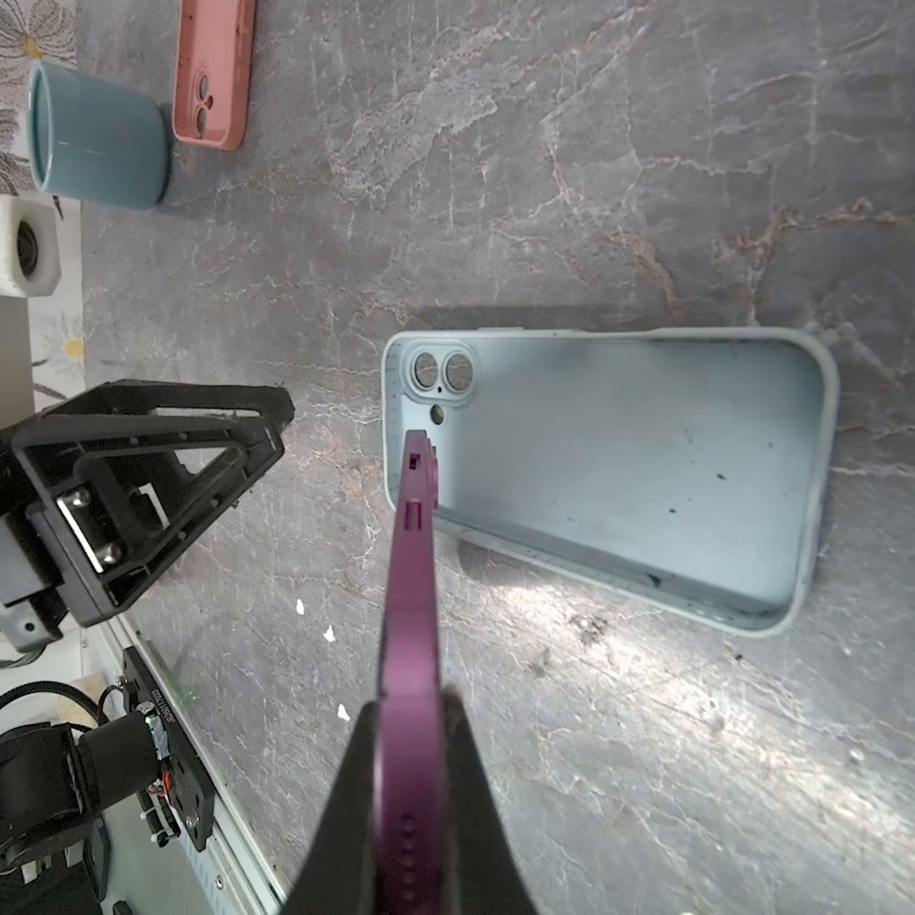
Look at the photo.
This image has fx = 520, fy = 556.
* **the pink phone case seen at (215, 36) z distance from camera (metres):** 0.309
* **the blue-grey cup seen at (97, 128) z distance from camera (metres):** 0.340
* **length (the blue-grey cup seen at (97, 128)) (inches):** 4.1
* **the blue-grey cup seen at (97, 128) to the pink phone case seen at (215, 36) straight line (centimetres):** 10.0
